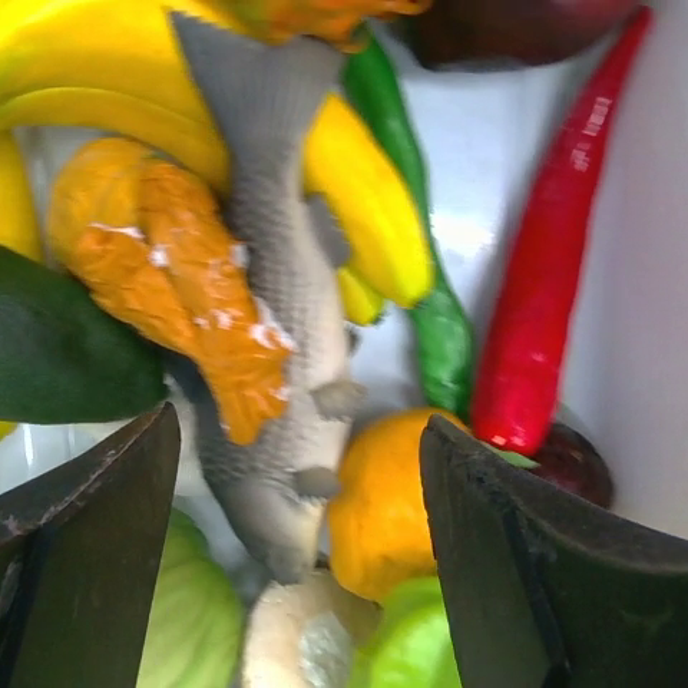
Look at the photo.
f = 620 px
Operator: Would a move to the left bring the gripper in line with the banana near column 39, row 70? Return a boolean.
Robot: true
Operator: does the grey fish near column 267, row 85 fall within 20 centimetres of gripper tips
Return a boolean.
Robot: true
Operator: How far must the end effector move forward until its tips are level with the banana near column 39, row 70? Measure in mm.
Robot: 100
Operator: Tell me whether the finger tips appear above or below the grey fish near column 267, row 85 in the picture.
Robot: below
